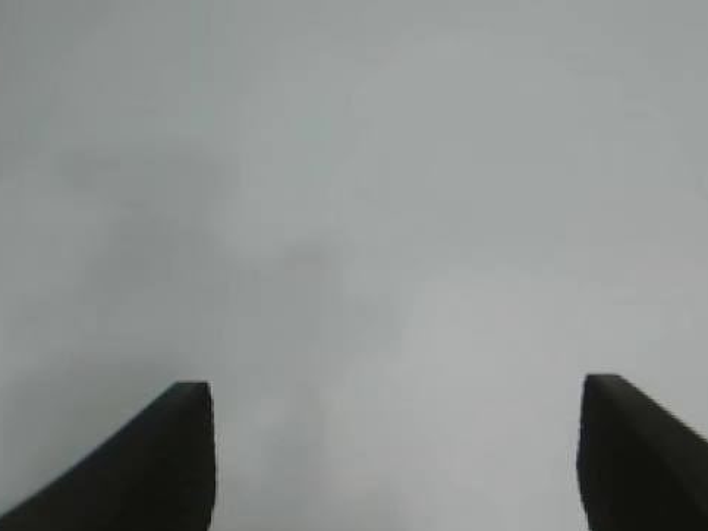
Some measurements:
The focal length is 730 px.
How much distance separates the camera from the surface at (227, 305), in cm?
Depth: 35.9 cm.
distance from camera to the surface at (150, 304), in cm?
About 36.0 cm from the camera.
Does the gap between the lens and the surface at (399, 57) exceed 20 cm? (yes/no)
yes
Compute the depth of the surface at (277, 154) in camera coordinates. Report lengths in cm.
Depth: 40.0 cm.
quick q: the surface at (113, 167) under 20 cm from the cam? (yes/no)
no
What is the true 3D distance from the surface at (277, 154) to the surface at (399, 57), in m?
I'd say 0.098 m.
